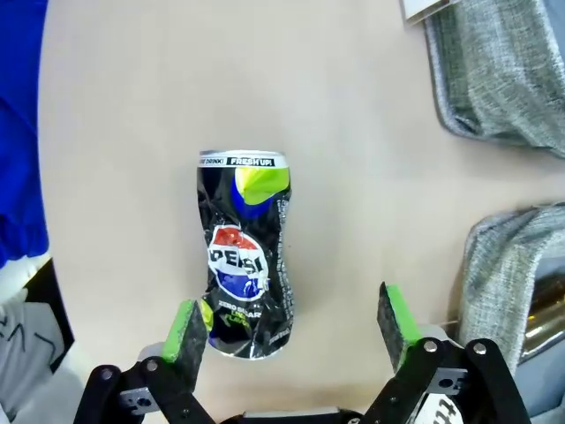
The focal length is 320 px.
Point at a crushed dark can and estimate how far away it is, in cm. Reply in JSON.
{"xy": [244, 185], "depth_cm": 17.3}
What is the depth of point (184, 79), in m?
0.217
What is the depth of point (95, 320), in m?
0.258
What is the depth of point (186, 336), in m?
0.113
